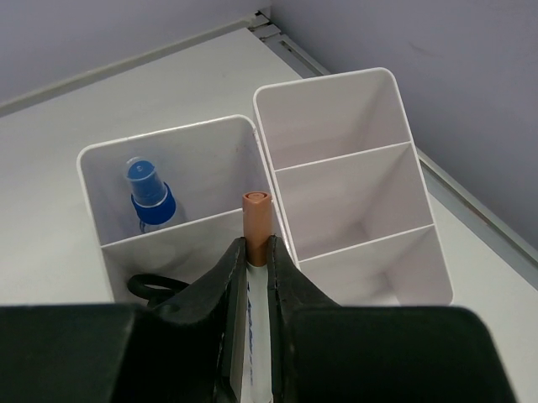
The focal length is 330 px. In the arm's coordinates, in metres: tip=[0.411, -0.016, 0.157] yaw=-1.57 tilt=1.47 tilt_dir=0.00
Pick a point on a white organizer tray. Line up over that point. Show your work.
White organizer tray: pixel (210, 161)
Spot straight below the gripper: (259, 246)
Error right in the image ~ -0.031 m
Error up in the image ~ 0.067 m
Image right, in the arm's axes = (cos(yaw), sin(yaw)) = (cos(-1.57), sin(-1.57)) = (0.001, -1.000)
Image up, in the arm's axes = (-sin(yaw), cos(yaw)) = (1.000, 0.001)
Move = error right * image right + error up * image up = -0.031 * (0.001, -1.000) + 0.067 * (1.000, 0.001) = (0.067, 0.031) m
Target = tip + move = (0.411, -0.016) + (0.067, 0.031) = (0.478, 0.015) m
Length of the move = sqrt(0.067**2 + 0.031**2) = 0.074 m
Lined up already (within 0.02 m)? 0.074 >= 0.02, so no
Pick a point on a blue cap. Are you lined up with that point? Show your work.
Blue cap: pixel (152, 197)
Spot straight below the gripper: (259, 246)
Error right in the image ~ -0.058 m
Error up in the image ~ 0.035 m
Image right, in the arm's axes = (cos(yaw), sin(yaw)) = (cos(-1.57), sin(-1.57)) = (0.001, -1.000)
Image up, in the arm's axes = (-sin(yaw), cos(yaw)) = (1.000, 0.001)
Move = error right * image right + error up * image up = -0.058 * (0.001, -1.000) + 0.035 * (1.000, 0.001) = (0.035, 0.058) m
Target = tip + move = (0.411, -0.016) + (0.035, 0.058) = (0.446, 0.042) m
Length of the move = sqrt(0.035**2 + 0.058**2) = 0.068 m
Lined up (within 0.02 m)? 0.068 >= 0.02, so no
